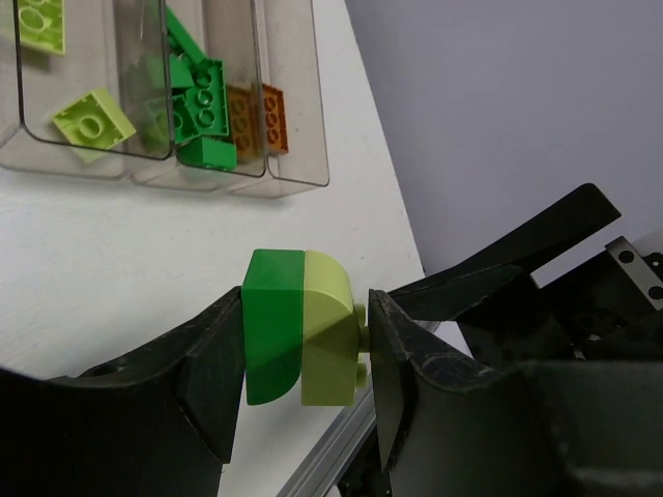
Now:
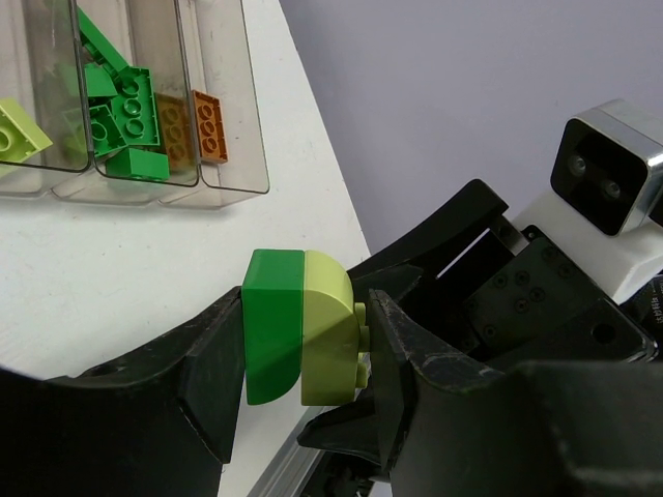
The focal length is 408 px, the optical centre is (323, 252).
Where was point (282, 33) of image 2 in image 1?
[343, 26]
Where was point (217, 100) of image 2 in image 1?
[280, 92]
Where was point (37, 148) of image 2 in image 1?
[124, 136]
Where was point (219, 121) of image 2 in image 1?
[281, 113]
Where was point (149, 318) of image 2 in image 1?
[210, 301]
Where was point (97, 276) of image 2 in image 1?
[166, 259]
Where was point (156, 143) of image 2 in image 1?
[225, 133]
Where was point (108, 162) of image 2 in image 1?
[180, 150]
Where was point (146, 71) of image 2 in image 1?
[219, 63]
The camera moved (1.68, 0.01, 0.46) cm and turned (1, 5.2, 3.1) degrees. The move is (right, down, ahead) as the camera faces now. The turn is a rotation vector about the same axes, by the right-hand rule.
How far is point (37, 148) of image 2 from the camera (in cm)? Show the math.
Same point in image 1: (124, 136)
Lens distortion: small
Without the rotation = (124, 136) rotated by (-1, -5.2, -3.1) degrees = (71, 150)
Disparity in x = 71 - 37 = 34 px
Pixels from centre = 71 - 323 = -252 px
Depth = (focal length * move right - pixels from centre * move ahead) / disparity = (408 * 1.68 - (-252) * 0.46) / 34 = (685.44 - (-115.92)) / 34 = 801.36 / 34 = 23.6 cm
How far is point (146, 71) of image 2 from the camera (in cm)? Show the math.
Same point in image 1: (219, 63)
Lens distortion: small
Without the rotation = (219, 63) rotated by (-1, -5.2, -3.1) degrees = (169, 73)
Disparity in x = 169 - 146 = 23 px
Pixels from centre = 169 - 323 = -154 px
Depth = (focal length * move right - pixels from centre * move ahead) / disparity = (408 * 1.68 - (-154) * 0.46) / 23 = (685.44 - (-70.84)) / 23 = 756.28 / 23 = 32.9 cm
